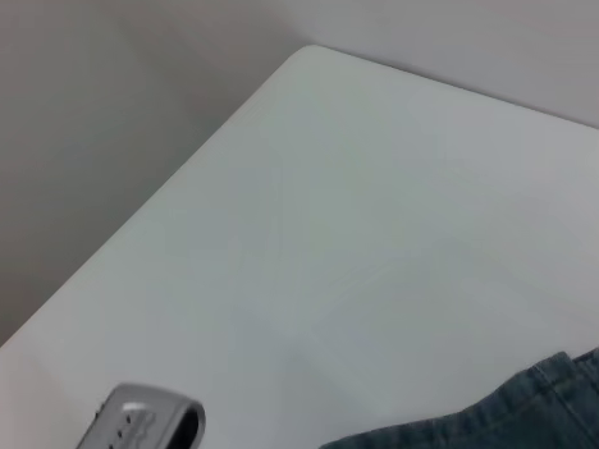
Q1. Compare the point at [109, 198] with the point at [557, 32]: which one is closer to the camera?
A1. The point at [557, 32].

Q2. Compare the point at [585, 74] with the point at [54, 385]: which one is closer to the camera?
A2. The point at [585, 74].

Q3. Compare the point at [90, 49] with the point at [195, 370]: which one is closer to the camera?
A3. The point at [195, 370].

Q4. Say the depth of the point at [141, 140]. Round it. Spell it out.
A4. One hundred forty-two centimetres.

